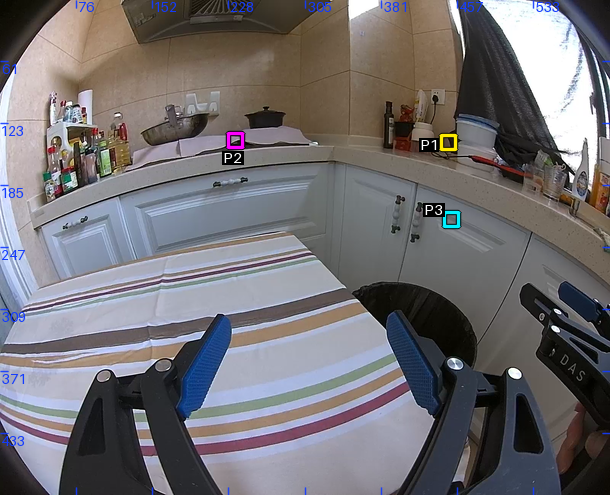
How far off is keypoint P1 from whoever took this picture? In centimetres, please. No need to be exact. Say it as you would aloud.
eighty-nine centimetres
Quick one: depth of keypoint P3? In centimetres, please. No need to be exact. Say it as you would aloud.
fifty centimetres
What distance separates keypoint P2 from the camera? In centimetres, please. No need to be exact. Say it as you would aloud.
seventy-one centimetres
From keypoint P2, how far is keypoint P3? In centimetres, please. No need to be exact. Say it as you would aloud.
seventy-two centimetres
